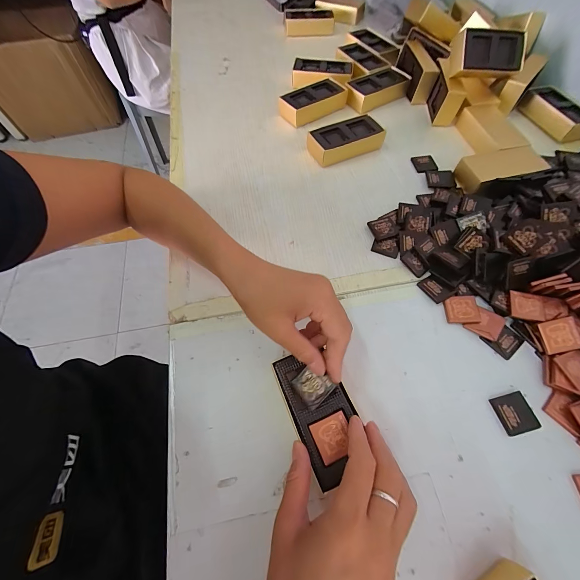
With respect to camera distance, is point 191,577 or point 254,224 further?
point 254,224

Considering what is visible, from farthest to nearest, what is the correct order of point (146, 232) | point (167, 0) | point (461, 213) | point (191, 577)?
point (167, 0)
point (461, 213)
point (146, 232)
point (191, 577)

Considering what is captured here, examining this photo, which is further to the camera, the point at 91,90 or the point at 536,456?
the point at 91,90

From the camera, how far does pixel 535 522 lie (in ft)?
0.776

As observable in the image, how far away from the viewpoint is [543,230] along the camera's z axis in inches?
12.70

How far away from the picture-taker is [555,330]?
0.289 metres

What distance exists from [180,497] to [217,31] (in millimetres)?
1043

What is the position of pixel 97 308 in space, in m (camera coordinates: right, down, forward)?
(-0.802, 0.076, 1.166)

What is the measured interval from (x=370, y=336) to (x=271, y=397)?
12.2 centimetres

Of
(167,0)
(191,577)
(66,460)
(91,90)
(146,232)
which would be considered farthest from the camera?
(91,90)

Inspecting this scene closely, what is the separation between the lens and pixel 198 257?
0.280m

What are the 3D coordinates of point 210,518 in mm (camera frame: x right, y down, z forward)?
(-68, 194, 238)

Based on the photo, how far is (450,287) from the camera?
1.093ft

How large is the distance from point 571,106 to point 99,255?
1602mm

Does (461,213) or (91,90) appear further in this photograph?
(91,90)

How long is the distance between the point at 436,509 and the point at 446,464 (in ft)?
0.123

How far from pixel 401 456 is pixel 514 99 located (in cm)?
60.5

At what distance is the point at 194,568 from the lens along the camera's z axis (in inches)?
8.78

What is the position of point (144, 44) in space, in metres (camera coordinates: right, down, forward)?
(-0.522, -0.881, 1.002)

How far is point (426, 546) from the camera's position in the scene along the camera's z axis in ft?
0.753

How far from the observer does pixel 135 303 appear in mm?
1179

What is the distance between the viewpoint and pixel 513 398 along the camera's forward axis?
0.282 meters

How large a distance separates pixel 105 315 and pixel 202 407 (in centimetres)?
110.9
